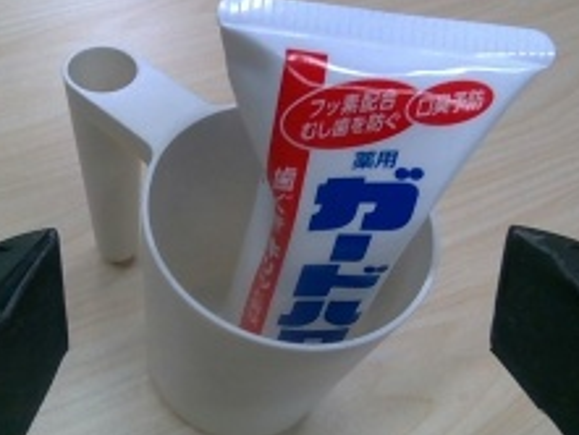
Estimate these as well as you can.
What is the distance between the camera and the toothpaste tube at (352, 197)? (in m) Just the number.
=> 0.119
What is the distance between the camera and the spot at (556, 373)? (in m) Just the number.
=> 0.087
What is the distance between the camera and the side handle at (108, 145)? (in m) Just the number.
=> 0.168
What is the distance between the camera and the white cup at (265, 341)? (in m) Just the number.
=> 0.121
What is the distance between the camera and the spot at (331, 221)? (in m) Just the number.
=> 0.122
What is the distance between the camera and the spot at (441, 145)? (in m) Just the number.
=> 0.116
